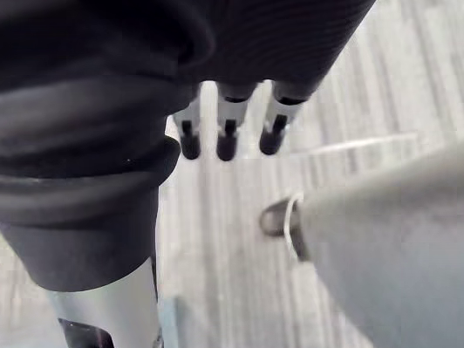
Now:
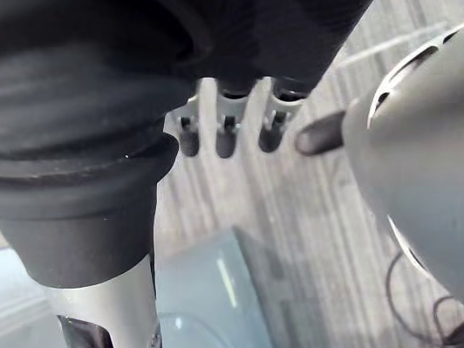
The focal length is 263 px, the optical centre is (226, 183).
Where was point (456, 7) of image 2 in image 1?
[429, 123]
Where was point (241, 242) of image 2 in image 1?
[177, 321]
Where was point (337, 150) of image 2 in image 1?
[302, 235]
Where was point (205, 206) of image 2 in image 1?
hidden
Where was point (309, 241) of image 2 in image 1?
[257, 333]
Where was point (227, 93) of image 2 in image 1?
on the gripper
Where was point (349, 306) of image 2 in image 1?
out of view
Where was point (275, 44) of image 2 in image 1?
on the gripper
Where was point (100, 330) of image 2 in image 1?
on the gripper
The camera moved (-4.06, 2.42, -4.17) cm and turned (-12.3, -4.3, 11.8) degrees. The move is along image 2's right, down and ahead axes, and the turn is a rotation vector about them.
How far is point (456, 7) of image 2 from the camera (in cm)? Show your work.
In image 1: (429, 123)
Lens distortion: too large to triangulate
Depth ≈ 47.6 cm
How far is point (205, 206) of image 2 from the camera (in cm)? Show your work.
In image 1: hidden, so can't triangulate
Depth ≈ 69.1 cm
